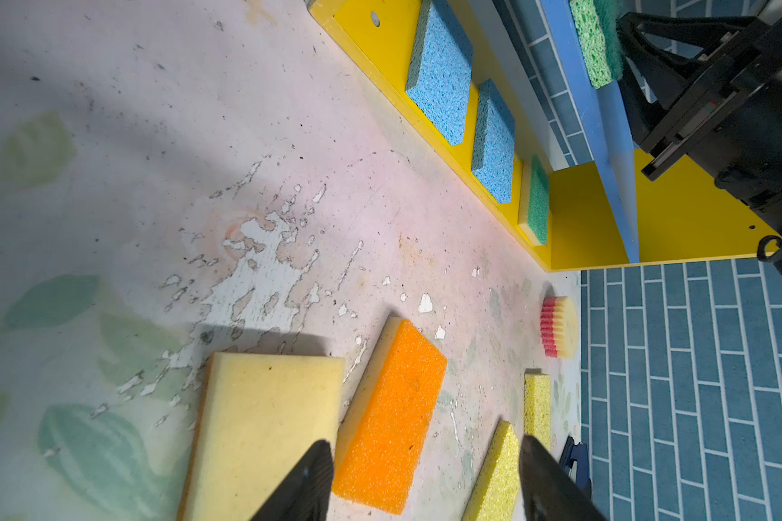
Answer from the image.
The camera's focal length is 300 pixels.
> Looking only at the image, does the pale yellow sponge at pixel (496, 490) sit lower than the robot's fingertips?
Yes.
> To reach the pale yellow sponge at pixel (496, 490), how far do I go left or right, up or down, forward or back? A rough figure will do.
Right by 87 millimeters / down by 272 millimeters / forward by 146 millimeters.
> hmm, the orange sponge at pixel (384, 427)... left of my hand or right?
Left.
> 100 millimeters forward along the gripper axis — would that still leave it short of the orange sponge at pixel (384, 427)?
No.
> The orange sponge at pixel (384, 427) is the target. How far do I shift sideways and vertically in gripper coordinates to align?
Left by 25 millimeters / down by 98 millimeters.
